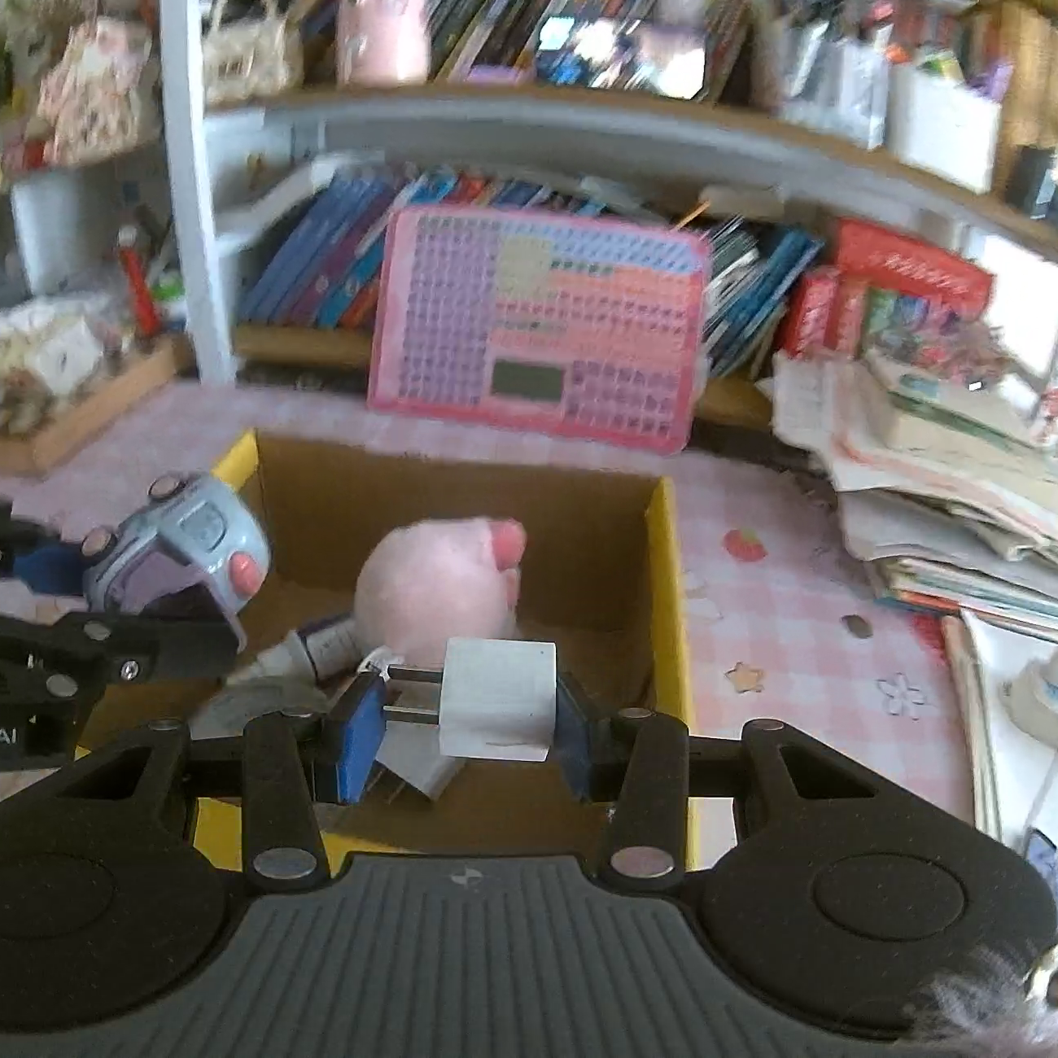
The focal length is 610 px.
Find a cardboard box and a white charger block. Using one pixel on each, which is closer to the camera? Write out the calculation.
Cardboard box: at (602, 563), depth ≈ 34.4 cm
White charger block: at (498, 684), depth ≈ 13.5 cm
Depths: 13.5 < 34.4
Closer: white charger block
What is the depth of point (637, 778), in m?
0.076
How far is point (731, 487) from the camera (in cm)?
52.2
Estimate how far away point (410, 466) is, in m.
0.332
